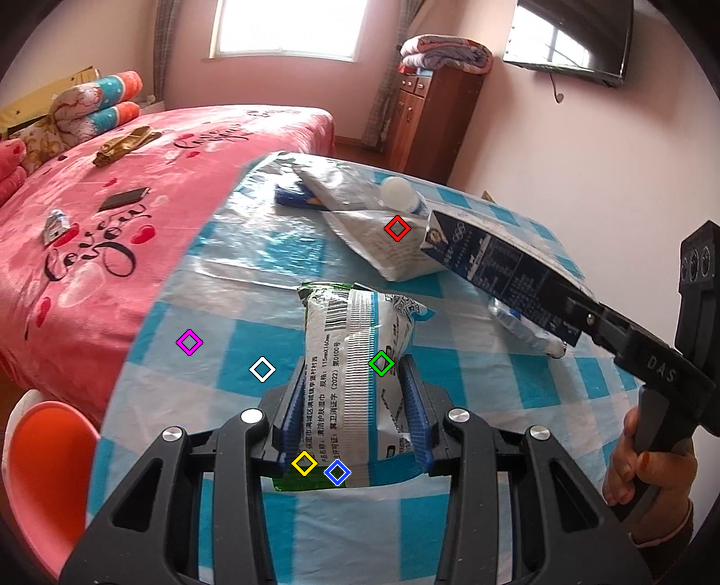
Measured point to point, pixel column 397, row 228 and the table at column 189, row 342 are 18.7 cm apart.
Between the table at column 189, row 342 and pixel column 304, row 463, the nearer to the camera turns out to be pixel column 304, row 463.
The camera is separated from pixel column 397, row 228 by 23.2 cm.
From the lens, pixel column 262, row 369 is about 16.3 cm away.
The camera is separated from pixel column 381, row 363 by 10.0 cm.
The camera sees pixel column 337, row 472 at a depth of 8.9 cm.
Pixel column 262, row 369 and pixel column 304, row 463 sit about 8.6 cm from each other.
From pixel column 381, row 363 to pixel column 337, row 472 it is 4.7 cm.
